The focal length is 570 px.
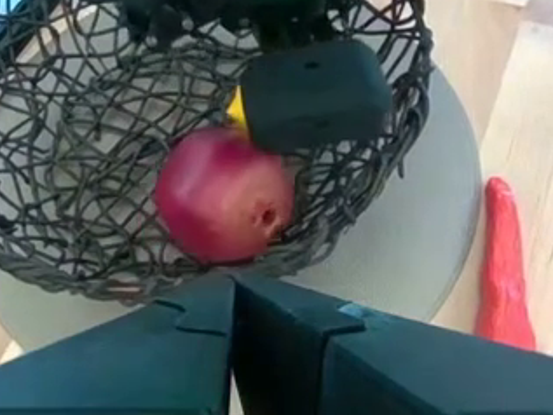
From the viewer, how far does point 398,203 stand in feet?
1.350

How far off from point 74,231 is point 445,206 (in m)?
0.259

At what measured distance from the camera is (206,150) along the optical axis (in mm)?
329

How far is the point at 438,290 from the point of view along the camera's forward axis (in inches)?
14.97

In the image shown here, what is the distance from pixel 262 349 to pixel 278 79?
18.5 centimetres

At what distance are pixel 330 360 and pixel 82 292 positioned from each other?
0.788ft

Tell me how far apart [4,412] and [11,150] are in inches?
16.76

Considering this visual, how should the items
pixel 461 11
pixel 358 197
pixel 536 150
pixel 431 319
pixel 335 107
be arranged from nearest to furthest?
pixel 335 107, pixel 358 197, pixel 431 319, pixel 536 150, pixel 461 11

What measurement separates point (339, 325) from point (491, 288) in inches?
12.93

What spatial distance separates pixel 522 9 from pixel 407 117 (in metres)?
0.262

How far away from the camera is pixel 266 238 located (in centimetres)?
33.6

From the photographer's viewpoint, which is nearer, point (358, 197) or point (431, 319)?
point (358, 197)

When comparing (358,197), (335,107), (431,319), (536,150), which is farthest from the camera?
(536,150)

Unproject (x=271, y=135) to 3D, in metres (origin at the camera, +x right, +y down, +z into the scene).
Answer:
(-0.003, -0.031, 0.250)

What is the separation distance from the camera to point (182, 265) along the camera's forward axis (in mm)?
362

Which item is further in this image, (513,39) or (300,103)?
(513,39)

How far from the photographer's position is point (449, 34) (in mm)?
491

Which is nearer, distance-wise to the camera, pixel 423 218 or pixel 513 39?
pixel 423 218

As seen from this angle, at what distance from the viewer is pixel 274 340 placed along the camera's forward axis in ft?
0.259

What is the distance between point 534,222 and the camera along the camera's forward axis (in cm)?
40.6

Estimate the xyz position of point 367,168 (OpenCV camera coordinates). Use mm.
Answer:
(45, -20, 303)

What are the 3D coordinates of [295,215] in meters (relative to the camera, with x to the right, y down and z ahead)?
(0.010, 0.005, 0.350)

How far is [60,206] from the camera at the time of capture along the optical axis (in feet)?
1.307
